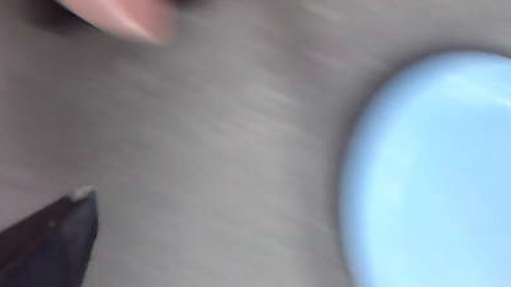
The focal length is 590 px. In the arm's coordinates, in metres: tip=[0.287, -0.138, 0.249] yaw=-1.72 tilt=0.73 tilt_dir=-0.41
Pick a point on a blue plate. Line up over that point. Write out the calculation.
Blue plate: at (493, 202)
Going straight down, the gripper lands at: (227, 246)
Gap right in the image ~ 0.168 m
Gap up in the image ~ 0.027 m
Image right, in the arm's axes = (cos(yaw), sin(yaw)) = (cos(-1.72), sin(-1.72)) = (-0.149, -0.989)
Image up, in the arm's axes = (-sin(yaw), cos(yaw)) = (0.989, -0.149)
Move = gap right * image right + gap up * image up = 0.168 * (-0.149, -0.989) + 0.027 * (0.989, -0.149) = (0.002, -0.170) m
Goal = tip + move = (0.287, -0.138) + (0.002, -0.170) = (0.289, -0.308) m
Length of the move = sqrt(0.002**2 + (-0.170)**2) = 0.170 m
Already lined up (within 0.02 m)? 0.170 >= 0.02, so no
